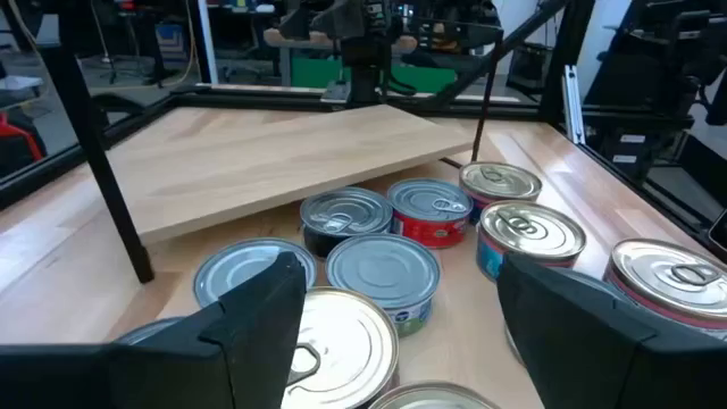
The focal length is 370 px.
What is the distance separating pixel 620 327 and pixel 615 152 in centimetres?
85.5

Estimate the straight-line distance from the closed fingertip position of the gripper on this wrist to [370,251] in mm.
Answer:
174

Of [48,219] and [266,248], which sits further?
[48,219]

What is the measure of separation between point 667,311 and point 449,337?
0.141 metres

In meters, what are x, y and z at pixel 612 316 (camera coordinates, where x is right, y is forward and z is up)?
(0.045, 0.066, -0.020)

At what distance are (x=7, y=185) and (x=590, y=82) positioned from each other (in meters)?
0.957

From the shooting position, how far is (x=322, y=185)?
0.347 meters

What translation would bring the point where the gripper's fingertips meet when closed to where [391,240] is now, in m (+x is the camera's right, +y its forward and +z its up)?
(0.009, 0.179, -0.006)

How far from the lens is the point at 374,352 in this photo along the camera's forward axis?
0.183 meters

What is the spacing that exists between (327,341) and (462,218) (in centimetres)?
18.9

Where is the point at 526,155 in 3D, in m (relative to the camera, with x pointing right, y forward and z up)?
(0.244, 0.561, 0.081)

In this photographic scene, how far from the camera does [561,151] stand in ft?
1.895

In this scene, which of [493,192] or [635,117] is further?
[635,117]

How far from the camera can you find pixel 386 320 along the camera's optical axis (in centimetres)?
19.9

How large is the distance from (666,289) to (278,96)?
67.7cm

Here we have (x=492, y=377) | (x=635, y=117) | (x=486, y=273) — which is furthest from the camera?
(x=635, y=117)

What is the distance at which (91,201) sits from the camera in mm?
403

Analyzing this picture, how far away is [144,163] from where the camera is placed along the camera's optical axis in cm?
37.9

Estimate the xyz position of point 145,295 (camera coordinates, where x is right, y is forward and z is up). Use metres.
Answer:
(-0.175, 0.289, -0.069)

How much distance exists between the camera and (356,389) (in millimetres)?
167

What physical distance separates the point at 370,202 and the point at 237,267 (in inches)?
5.48

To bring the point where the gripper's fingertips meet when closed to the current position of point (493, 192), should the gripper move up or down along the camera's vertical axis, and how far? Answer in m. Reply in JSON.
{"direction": "up", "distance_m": 0.034}

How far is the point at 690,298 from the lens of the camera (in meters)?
0.245

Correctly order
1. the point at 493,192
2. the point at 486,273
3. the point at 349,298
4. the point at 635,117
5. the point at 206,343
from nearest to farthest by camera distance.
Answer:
the point at 206,343, the point at 349,298, the point at 486,273, the point at 493,192, the point at 635,117

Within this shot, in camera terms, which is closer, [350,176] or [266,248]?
[266,248]

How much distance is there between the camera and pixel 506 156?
1.829ft

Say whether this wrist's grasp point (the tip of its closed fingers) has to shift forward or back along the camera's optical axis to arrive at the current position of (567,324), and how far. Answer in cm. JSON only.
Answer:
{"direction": "back", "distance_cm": 3.6}
